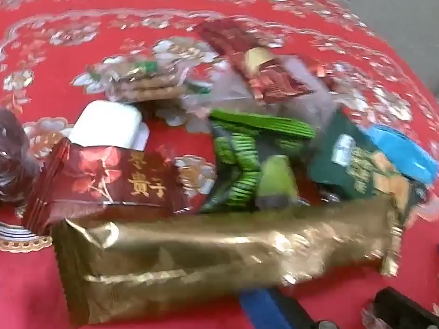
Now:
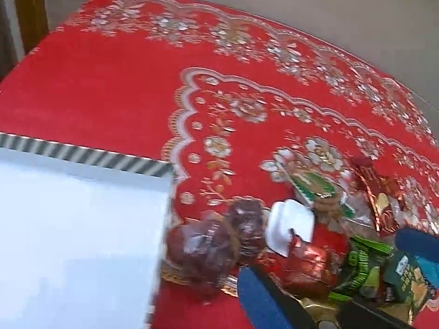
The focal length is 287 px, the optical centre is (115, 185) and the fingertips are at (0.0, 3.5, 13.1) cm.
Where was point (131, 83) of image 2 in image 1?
out of view
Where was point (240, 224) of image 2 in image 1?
out of view
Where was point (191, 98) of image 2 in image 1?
[6, 46]
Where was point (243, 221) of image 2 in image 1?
out of view
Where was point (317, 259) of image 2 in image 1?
[100, 167]
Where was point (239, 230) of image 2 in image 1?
out of view
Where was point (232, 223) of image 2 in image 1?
out of view
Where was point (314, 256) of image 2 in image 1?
[94, 164]
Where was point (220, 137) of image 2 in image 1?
[24, 70]
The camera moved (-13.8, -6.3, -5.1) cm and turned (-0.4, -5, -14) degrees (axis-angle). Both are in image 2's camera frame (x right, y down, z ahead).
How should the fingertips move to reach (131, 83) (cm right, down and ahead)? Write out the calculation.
Same point in image 1: out of view, so can't triangulate
Depth by eye ≈ 32.1 cm
Right of the camera ≈ 1.8 cm
Down from the camera ≈ -12.0 cm
From the fingertips = (right, down, depth) - fingertips = (1.8, -12.0, 32.1) - (0.0, 3.5, 13.1) = (1.8, -15.5, 19.0) cm
Between the fingers? no
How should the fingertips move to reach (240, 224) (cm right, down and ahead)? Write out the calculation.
Same point in image 1: out of view, so can't triangulate
Depth by eye ≈ 17.9 cm
Right of the camera ≈ 8.4 cm
Down from the camera ≈ 2.6 cm
From the fingertips = (right, down, depth) - fingertips = (8.4, 2.6, 17.9) - (0.0, 3.5, 13.1) = (8.4, -0.9, 4.8) cm
Between the fingers? no
